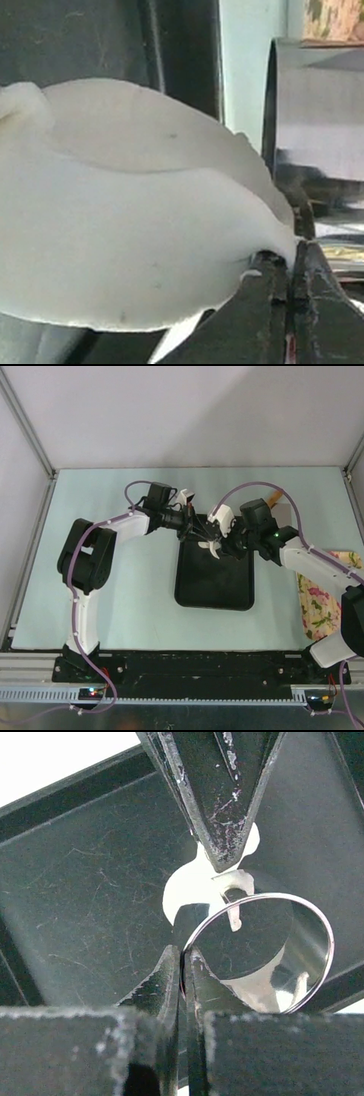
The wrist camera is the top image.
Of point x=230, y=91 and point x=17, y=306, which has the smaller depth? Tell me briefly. Point x=17, y=306.
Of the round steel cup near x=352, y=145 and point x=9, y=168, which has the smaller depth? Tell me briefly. Point x=9, y=168.
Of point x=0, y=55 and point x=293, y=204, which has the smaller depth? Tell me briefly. Point x=293, y=204.
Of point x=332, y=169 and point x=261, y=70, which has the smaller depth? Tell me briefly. Point x=332, y=169.
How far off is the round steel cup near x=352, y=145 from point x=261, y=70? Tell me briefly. roughly 28.8 cm
